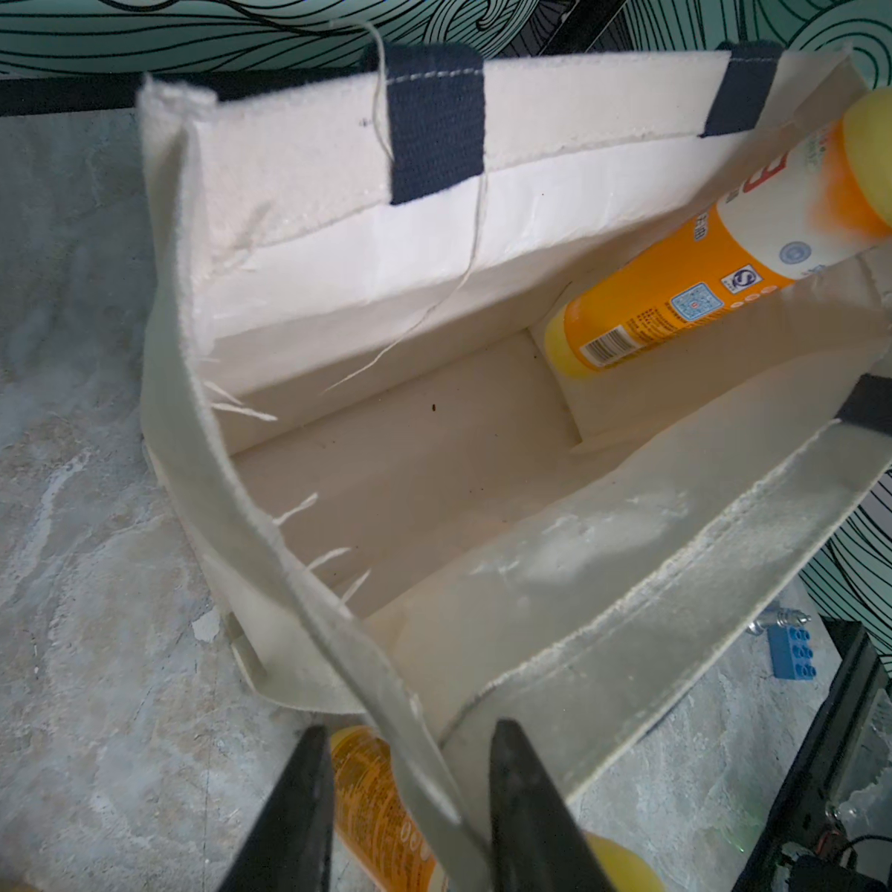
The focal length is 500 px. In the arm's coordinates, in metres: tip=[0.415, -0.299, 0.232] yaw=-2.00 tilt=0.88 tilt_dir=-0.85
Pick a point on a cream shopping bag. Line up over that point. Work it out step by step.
Cream shopping bag: pixel (397, 212)
Where the gripper would land: (405, 738)
Offset right in the picture ≈ 0.002 m
Offset up in the picture ≈ 0.122 m
Picture right, in the arm's axes = (cos(yaw), sin(yaw)) = (cos(-2.00), sin(-2.00)) = (-0.416, -0.909)
Picture up, in the arm's axes = (-sin(yaw), cos(yaw)) = (0.909, -0.416)
Move = offset right · picture right + offset up · picture up = 0.002 · (-0.416, -0.909) + 0.122 · (0.909, -0.416) = (0.110, -0.053) m
New position = tip + move = (0.415, -0.299) + (0.110, -0.053) = (0.525, -0.352) m
Length of the move = √(0.110² + (-0.053)²) = 0.122 m
Already lined up (within 0.02 m)? 0.122 ≥ 0.02, so no
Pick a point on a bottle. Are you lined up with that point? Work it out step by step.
Bottle: pixel (878, 172)
Where the gripper would land: (405, 738)
Offset right in the picture ≈ 0.185 m
Offset up in the picture ≈ 0.174 m
Picture right, in the arm's axes = (cos(yaw), sin(yaw)) = (cos(-2.00), sin(-2.00)) = (-0.416, -0.909)
Picture up, in the arm's axes = (-sin(yaw), cos(yaw)) = (0.909, -0.416)
Move = offset right · picture right + offset up · picture up = 0.185 · (-0.416, -0.909) + 0.174 · (0.909, -0.416) = (0.081, -0.241) m
New position = tip + move = (0.415, -0.299) + (0.081, -0.241) = (0.496, -0.540) m
Length of the move = √(0.081² + (-0.241)²) = 0.254 m
Lined up (within 0.02 m)? 0.254 ≥ 0.02, so no
